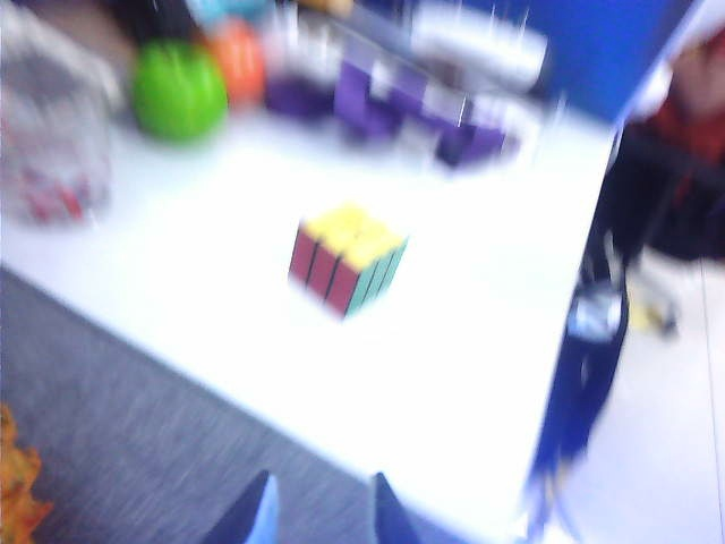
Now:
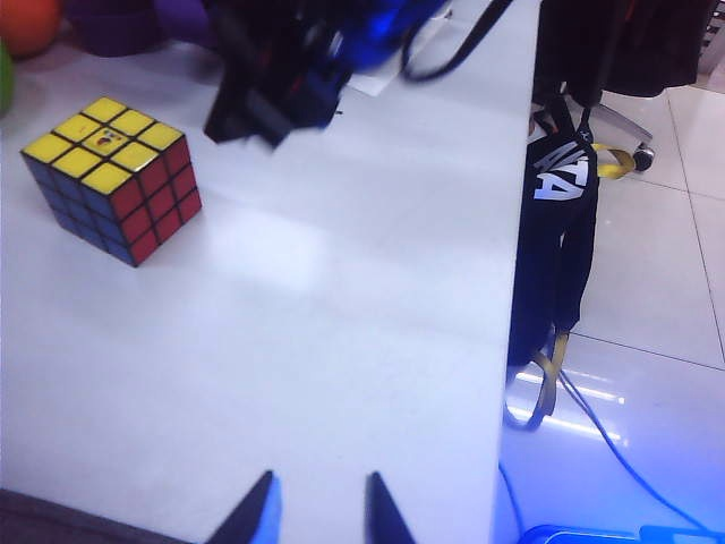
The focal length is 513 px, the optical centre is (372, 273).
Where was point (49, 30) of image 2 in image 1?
[250, 85]
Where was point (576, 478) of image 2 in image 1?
out of view
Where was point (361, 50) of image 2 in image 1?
moved
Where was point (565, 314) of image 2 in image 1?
[574, 447]
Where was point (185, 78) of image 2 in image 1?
[333, 143]
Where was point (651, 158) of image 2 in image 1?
[680, 327]
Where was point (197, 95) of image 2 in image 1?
[340, 157]
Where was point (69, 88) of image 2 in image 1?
[252, 128]
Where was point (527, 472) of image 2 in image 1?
out of view
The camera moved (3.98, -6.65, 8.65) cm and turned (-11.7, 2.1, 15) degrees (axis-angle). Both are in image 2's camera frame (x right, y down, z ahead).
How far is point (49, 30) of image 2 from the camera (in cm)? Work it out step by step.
Same point in image 1: (250, 85)
Lens distortion: small
Corrected for the turn = (250, 85) rotated by (11.7, -2.1, -15) degrees = (153, 0)
Disparity in x = 153 − 49 = 104 px
Pixels from centre = 153 − 372 = -219 px
Depth = (focal length × move right − pixels from centre × move ahead) ÷ disparity = (513 × 3.98 − (-219) × 8.65) ÷ 104 = (2041.74 − (-1894.35)) ÷ 104 = 3936.09 ÷ 104 = 37.8 cm
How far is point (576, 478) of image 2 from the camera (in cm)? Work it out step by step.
Same point in image 1: out of view, so can't triangulate
Depth ≈ 106.7 cm
